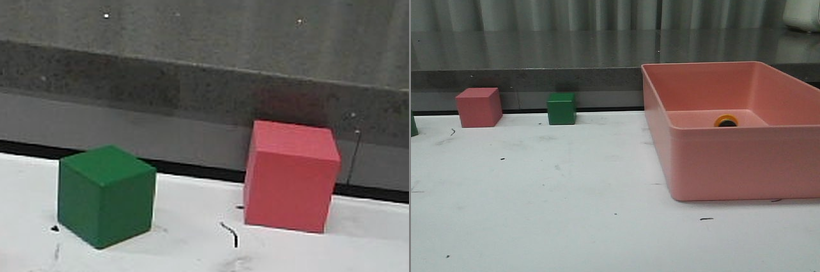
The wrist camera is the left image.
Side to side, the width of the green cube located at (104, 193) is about 6.6 centimetres.
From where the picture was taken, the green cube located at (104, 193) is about 45.4 centimetres away.
